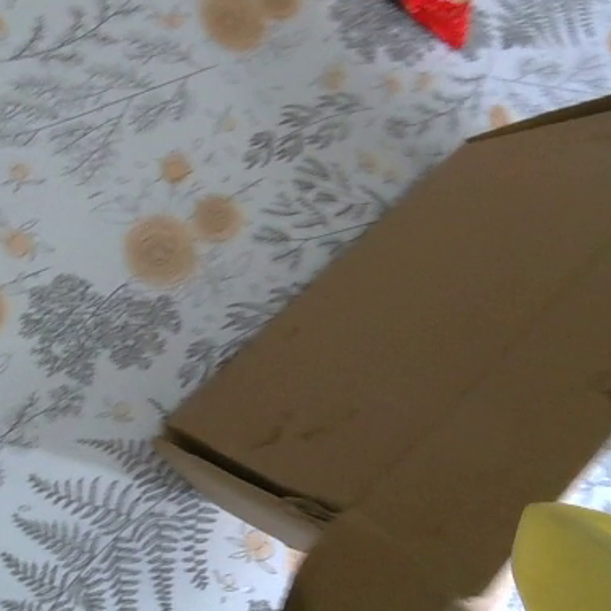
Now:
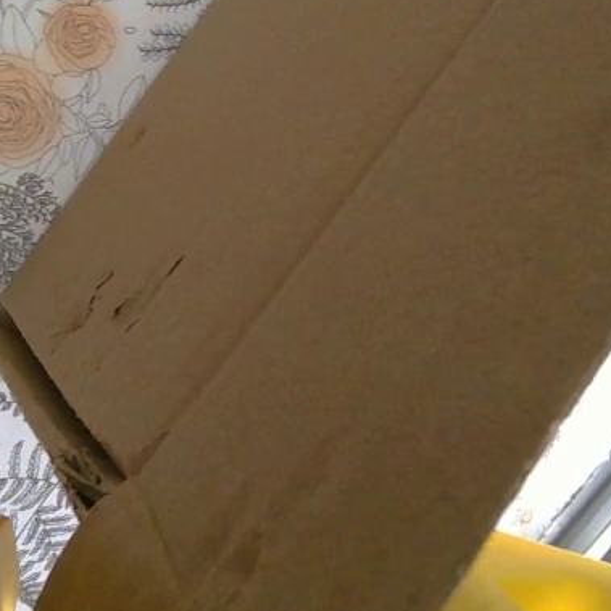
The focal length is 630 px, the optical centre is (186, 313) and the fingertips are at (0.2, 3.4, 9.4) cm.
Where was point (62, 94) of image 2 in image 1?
[197, 251]
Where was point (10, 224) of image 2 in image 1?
[145, 325]
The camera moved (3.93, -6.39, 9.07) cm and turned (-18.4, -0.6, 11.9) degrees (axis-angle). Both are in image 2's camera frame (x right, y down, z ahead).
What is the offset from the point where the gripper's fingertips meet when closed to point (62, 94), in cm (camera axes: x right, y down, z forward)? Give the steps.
Match in image 1: (197, 251)
Lens distortion: small
Without the rotation = (197, 251) rotated by (18.4, 0.6, -11.9) degrees = (168, 32)
Disparity in x = 168 − 62 = 106 px
Pixels from centre = 168 − 186 = -18 px
Depth = (focal length × move right − pixels from centre × move ahead) / disparity = (630 × 3.93 − (-18) × 9.07) / 106 = (2475.9 − (-163.26)) / 106 = 2639.16 / 106 = 24.9 cm
Right of the camera = (x − centre x) × depth / focal length = (62 − 186) × 24.9 / 630 = -4.9 cm
Down from the camera = (y − centre y) × depth / focal length = (94 − 313) × 24.9 / 630 = -8.7 cm
Offset = (right, down, depth) − fingertips = (-4.9, -8.7, 24.9) − (0.2, 3.4, 9.4) = (-5.1, -12.1, 15.5) cm
Is that point where the fingertips would close? no
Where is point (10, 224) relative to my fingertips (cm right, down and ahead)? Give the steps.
Match in image 1: (145, 325)
Lens distortion: small
Without the rotation = (145, 325) rotated by (18.4, 0.6, -11.9) degrees = (132, 126)
Disparity in x = 132 − 10 = 122 px
Pixels from centre = 132 − 186 = -54 px
Depth = (focal length × move right − pixels from centre × move ahead) / disparity = (630 × 3.93 − (-54) × 9.07) / 122 = (2475.9 − (-489.78)) / 122 = 2965.68 / 122 = 24.3 cm
Right of the camera = (x − centre x) × depth / focal length = (10 − 186) × 24.3 / 630 = -6.8 cm
Down from the camera = (y − centre y) × depth / focal length = (224 − 313) × 24.3 / 630 = -3.4 cm
Offset = (right, down, depth) − fingertips = (-6.8, -3.4, 24.3) − (0.2, 3.4, 9.4) = (-7.0, -6.8, 14.9) cm
Is that point where the fingertips would close? no
